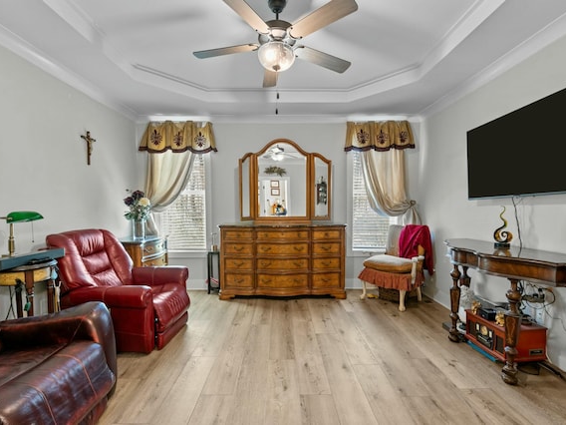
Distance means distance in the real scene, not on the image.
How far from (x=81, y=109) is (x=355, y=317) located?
3843 mm

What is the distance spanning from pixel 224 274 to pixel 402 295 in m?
2.30

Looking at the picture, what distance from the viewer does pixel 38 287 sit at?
2780 mm

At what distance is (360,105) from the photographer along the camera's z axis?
4191mm

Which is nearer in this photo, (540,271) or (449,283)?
(540,271)

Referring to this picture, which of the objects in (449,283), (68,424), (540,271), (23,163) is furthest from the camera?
(449,283)

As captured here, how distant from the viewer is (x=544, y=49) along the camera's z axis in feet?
8.21

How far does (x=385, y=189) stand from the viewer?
4.64 m

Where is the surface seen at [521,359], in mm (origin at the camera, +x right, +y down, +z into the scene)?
(1822, 1123, 2395)

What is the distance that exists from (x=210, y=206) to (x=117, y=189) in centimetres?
129

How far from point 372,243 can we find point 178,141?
3.30m

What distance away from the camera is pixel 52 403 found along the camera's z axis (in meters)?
1.44

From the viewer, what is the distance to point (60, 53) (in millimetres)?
2759

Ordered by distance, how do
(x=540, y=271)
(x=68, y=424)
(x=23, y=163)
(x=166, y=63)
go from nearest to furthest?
1. (x=68, y=424)
2. (x=540, y=271)
3. (x=23, y=163)
4. (x=166, y=63)

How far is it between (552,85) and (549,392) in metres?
2.25

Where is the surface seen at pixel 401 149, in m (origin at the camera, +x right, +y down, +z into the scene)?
(1.73, -0.93, 4.60)

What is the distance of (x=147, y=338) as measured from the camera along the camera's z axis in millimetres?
2672

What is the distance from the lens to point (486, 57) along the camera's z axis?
2.86m

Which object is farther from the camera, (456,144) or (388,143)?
(388,143)

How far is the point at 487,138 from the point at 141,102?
13.1 feet

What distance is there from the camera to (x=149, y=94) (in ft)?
12.4

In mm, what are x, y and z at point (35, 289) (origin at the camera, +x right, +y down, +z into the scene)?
(-2179, 680, 2744)

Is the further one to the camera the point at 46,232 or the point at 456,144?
the point at 456,144
